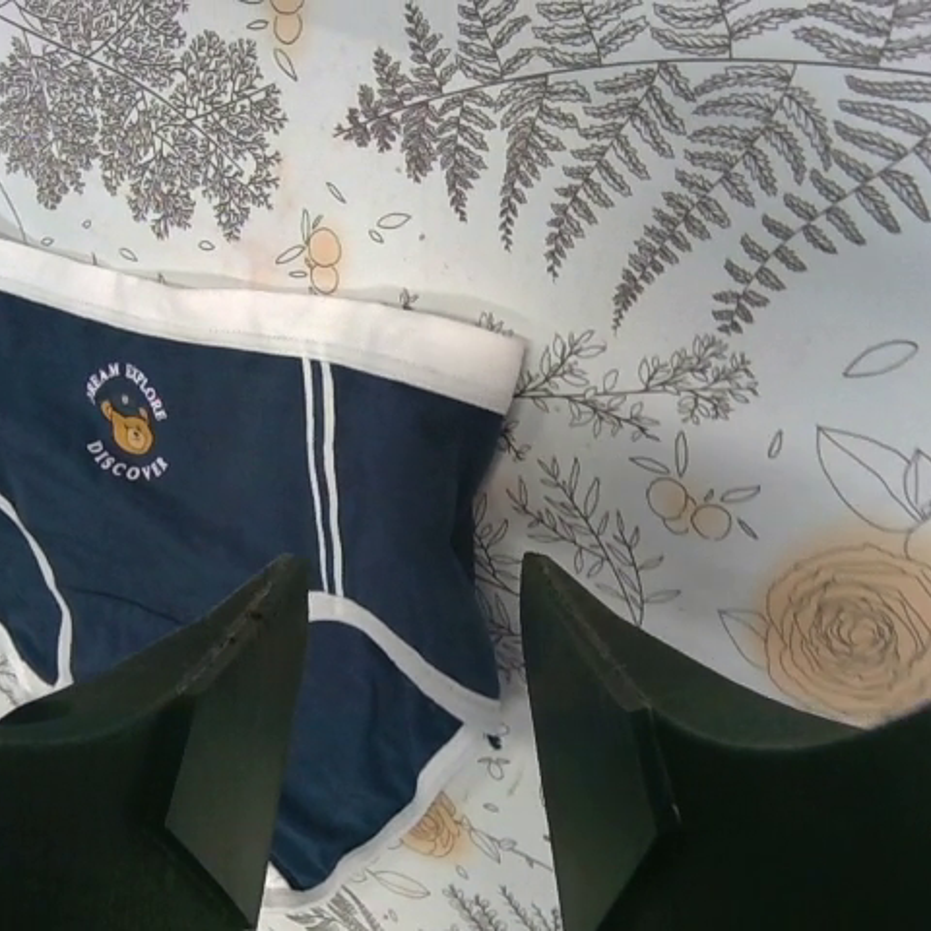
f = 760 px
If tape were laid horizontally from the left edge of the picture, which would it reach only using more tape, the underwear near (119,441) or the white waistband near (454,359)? the white waistband
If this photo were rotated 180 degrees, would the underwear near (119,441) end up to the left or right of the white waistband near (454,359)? right
